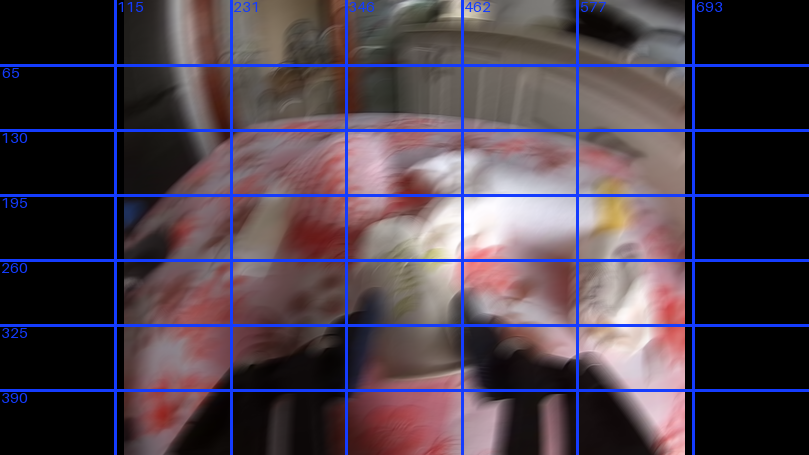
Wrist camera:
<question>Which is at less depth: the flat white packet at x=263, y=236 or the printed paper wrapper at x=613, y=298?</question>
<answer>the printed paper wrapper</answer>
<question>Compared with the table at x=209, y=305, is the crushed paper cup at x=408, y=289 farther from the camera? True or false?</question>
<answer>false</answer>
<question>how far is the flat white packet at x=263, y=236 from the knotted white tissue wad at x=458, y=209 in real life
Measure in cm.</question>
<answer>approximately 14.5cm</answer>
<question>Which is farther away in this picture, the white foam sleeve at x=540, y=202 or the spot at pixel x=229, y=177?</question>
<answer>the spot at pixel x=229, y=177</answer>
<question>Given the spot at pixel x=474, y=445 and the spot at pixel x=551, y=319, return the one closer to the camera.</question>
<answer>the spot at pixel x=474, y=445</answer>
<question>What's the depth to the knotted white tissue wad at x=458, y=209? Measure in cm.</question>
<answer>approximately 15.0cm</answer>
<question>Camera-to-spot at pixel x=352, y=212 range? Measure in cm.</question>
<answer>approximately 15.7cm</answer>
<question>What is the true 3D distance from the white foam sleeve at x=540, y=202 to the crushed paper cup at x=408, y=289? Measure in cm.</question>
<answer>approximately 10.1cm</answer>
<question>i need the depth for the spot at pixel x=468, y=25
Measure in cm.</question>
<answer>approximately 60.4cm</answer>
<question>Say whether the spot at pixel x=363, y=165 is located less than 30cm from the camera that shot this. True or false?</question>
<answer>true</answer>
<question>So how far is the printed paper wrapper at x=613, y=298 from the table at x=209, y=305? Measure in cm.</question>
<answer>approximately 28.1cm</answer>
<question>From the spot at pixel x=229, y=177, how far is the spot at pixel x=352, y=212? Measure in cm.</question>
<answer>approximately 28.0cm</answer>
